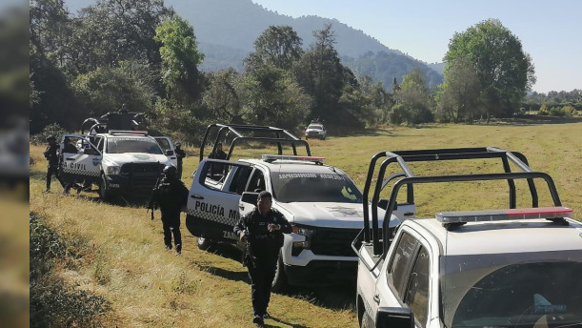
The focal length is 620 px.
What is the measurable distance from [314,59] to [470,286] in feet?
226

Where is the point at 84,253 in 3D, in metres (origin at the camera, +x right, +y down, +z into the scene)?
(-2.72, 1.18, 8.31)

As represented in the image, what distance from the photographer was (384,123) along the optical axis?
68280 mm

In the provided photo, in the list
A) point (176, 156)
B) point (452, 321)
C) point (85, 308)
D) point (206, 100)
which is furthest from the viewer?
point (206, 100)

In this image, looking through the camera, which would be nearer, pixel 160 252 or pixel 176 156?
pixel 160 252

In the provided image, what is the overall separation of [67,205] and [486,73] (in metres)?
69.8

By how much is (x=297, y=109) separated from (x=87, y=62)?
30.4 meters

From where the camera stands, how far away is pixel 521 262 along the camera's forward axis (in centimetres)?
384

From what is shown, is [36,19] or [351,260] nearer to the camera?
[351,260]

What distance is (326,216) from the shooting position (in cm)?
787

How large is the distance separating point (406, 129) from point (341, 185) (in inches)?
2025

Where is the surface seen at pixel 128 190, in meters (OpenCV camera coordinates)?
(-4.15, 0.67, 16.09)

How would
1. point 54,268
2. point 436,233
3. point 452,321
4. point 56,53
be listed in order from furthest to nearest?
point 56,53, point 54,268, point 436,233, point 452,321

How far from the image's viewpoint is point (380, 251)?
18.7ft

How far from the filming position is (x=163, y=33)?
61897 millimetres

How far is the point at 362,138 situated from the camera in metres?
47.1

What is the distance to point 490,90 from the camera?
2727 inches

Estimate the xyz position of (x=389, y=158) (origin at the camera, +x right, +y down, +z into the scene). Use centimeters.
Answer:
(90, -5, 572)

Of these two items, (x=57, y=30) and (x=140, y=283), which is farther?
(x=57, y=30)

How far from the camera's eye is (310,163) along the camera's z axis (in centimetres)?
1003

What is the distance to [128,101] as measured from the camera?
45.0m

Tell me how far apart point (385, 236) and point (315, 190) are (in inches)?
156

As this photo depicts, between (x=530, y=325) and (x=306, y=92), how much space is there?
6518 centimetres
